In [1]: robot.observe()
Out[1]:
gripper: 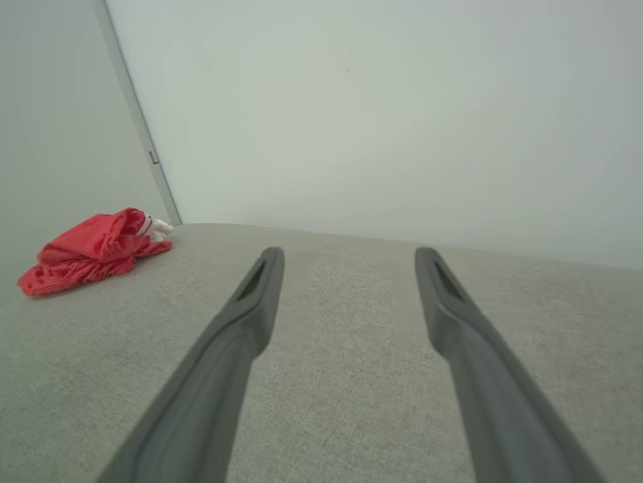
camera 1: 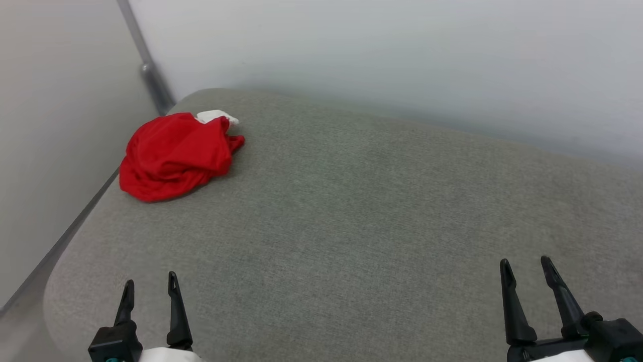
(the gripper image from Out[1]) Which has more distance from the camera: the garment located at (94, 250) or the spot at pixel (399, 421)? The garment located at (94, 250)
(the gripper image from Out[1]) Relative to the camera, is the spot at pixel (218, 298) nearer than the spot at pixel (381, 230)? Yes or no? Yes
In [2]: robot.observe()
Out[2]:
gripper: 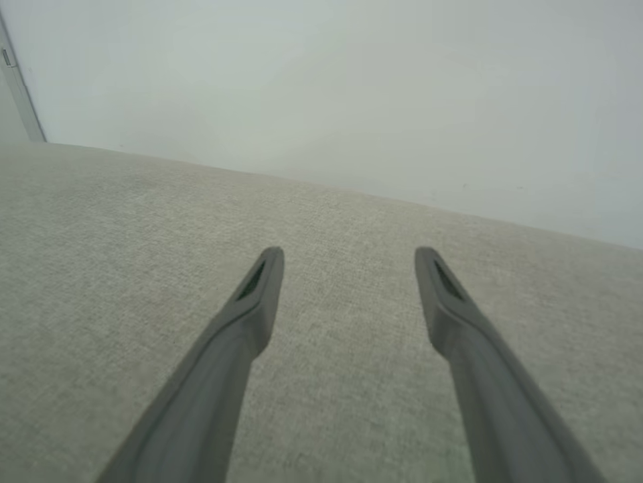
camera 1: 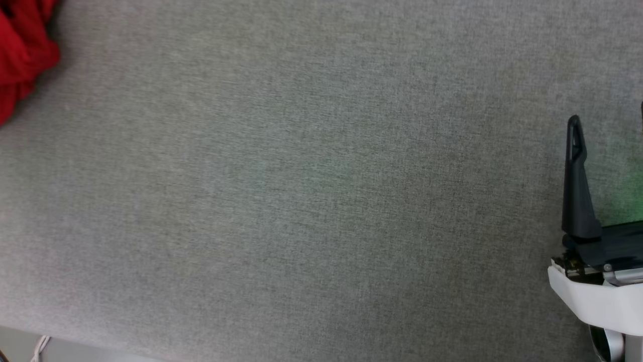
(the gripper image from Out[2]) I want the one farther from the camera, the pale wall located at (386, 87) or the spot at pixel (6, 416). The pale wall located at (386, 87)
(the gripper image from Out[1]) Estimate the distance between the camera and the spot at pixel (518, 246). Approximately 55.6 centimeters
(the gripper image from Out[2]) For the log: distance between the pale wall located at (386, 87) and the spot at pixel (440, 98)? Approximately 7.2 centimeters
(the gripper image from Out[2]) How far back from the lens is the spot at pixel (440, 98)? Approximately 40.5 centimeters
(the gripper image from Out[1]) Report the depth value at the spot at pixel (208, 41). Approximately 73.0 centimeters
